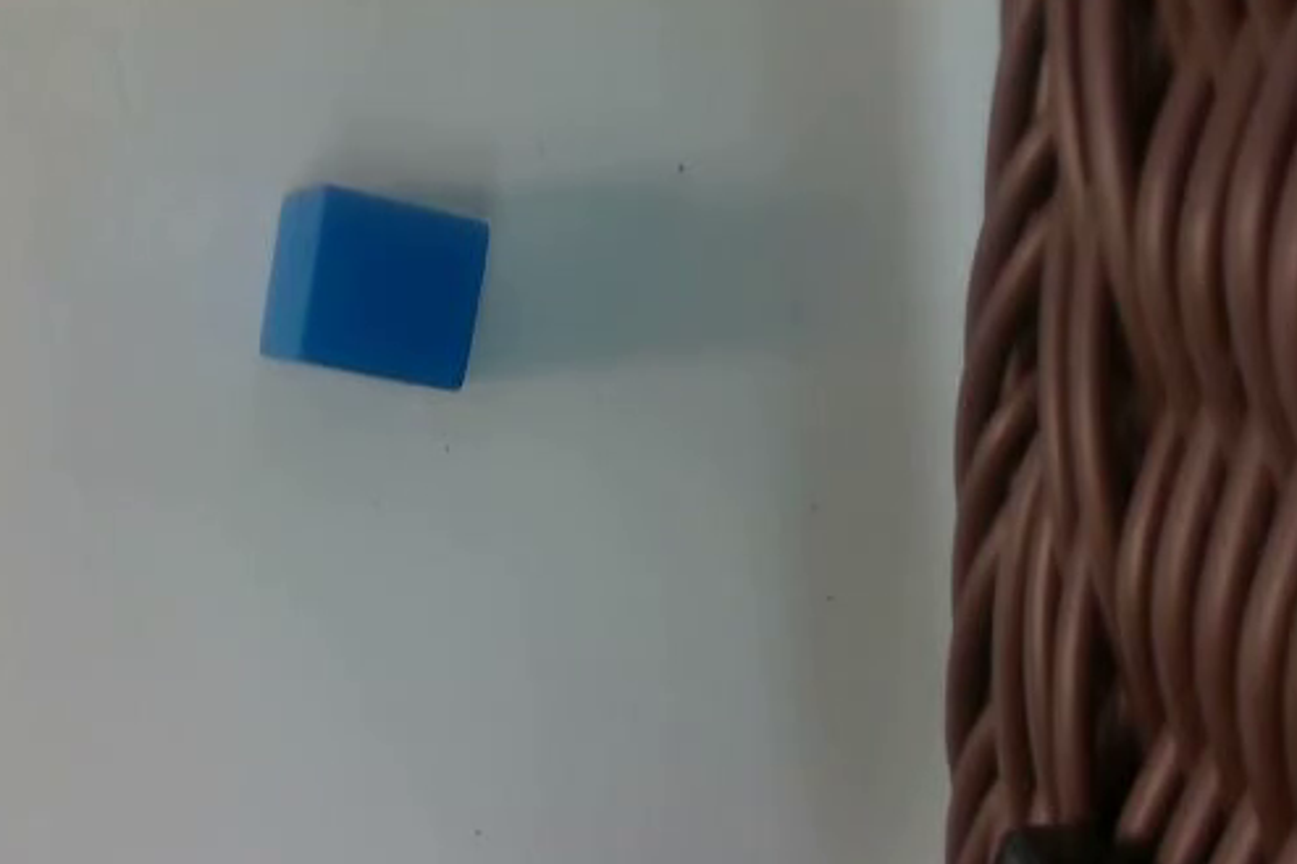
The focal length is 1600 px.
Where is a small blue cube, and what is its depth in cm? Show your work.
Pixel: (371, 287)
Endpoints: (270, 266), (479, 304)
Span in pixels = √((479 − 270)² + (304 − 266)²) = 212 px
Real span ≈ 3.7 cm
Depth = focal length × real span / span in pixels = 1600 × 3.7 / 212 = 27.9 cm
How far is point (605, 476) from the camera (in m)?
0.313
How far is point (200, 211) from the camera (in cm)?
28.1
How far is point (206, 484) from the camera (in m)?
0.284
